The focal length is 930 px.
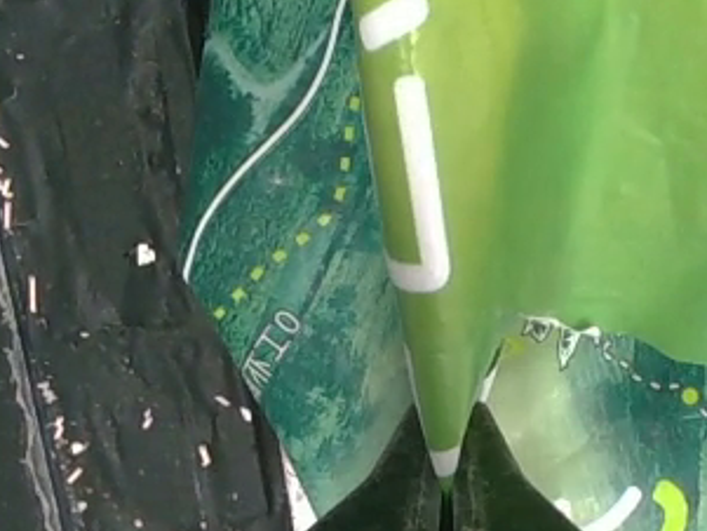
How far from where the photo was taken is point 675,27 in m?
0.13

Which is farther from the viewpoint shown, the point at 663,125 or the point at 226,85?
the point at 226,85

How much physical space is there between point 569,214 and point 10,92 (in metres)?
0.18

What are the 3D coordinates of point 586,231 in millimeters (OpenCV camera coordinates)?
(36, -5, 139)

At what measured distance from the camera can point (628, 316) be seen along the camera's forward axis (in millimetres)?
148

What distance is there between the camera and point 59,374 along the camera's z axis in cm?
27.0

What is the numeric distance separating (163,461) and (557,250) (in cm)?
17.0

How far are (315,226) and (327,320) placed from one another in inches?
0.64

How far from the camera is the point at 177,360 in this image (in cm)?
26.5

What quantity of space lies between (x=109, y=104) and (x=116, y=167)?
0.055 ft

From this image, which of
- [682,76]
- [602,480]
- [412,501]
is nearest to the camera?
[412,501]

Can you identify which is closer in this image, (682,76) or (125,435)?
(682,76)

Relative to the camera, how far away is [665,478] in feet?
0.52

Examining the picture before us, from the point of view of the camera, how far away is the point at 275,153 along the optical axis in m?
0.16

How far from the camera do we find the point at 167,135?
0.834 ft

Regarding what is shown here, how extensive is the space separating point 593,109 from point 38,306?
0.608 ft

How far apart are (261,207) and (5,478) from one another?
0.16 metres

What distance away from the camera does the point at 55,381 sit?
0.888ft

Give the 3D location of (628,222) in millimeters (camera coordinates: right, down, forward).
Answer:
(43, -7, 141)

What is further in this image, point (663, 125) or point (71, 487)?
point (71, 487)

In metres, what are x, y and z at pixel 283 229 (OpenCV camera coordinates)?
(-0.012, -0.006, 0.162)

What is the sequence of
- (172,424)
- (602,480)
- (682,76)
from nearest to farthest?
(682,76)
(602,480)
(172,424)

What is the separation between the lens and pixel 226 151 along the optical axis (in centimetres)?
16.3
